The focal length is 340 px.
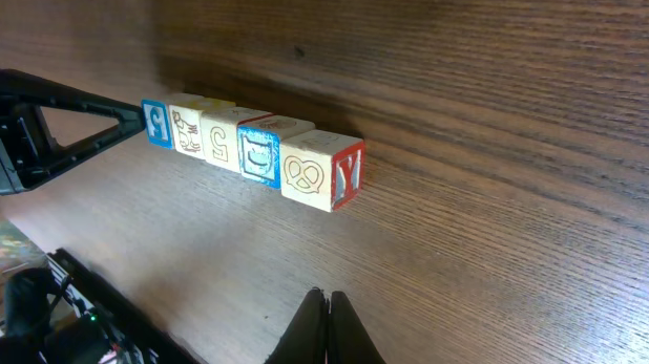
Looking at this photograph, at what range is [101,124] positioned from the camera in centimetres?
33.8

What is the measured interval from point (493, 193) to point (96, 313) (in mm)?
537

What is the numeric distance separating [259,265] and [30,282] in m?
1.928

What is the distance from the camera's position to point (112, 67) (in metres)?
0.291

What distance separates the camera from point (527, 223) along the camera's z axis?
0.142 meters

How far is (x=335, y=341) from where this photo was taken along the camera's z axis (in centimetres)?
6.6

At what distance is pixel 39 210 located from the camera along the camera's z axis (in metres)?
0.582

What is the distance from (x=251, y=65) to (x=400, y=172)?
0.108 m

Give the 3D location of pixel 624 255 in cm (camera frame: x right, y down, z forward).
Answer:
(11.2, 2.7, 12.6)

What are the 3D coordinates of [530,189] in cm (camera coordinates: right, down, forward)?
(8.3, 0.3, 13.7)

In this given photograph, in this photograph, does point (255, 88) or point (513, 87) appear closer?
point (513, 87)

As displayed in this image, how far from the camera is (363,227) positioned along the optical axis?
19.1cm

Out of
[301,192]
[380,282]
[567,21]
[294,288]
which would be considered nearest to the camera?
[567,21]

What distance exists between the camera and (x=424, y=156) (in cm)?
15.8

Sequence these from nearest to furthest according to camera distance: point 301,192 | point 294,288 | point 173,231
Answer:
point 301,192, point 294,288, point 173,231

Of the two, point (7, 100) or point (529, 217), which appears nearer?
point (529, 217)

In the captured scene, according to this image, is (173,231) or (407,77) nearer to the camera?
(407,77)

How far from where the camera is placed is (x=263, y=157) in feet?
0.570

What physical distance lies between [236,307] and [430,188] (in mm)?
220

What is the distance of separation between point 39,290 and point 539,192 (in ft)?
6.880

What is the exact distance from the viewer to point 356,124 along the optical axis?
0.173 metres

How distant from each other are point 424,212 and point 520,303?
0.059 metres

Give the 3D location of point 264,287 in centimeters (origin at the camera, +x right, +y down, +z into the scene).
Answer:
(-4.7, 8.3, 26.8)
